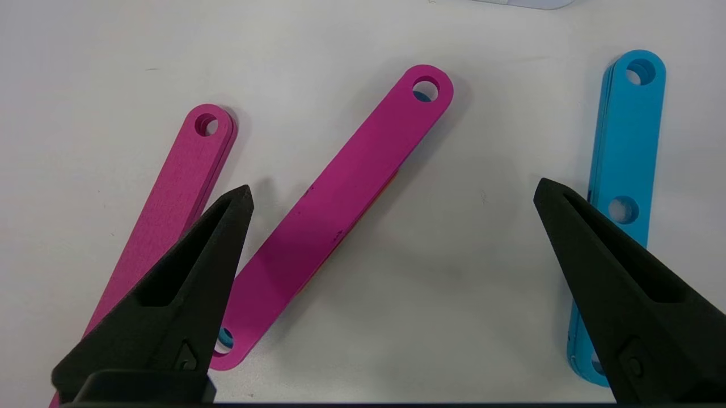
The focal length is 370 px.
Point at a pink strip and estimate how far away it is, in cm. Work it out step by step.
Pixel: (321, 219)
Edges: (229, 331), (442, 71)
Size in pixels = sqrt((442 - 229)^2 + (331 - 71)^2) = 336 px
Physical size ≈ 11.7 cm
Depth = focal length * physical size / size in pixels = 370 * 11.7 / 336 = 12.9 cm
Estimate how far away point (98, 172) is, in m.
0.148
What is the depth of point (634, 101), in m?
0.130
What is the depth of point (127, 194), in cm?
14.6
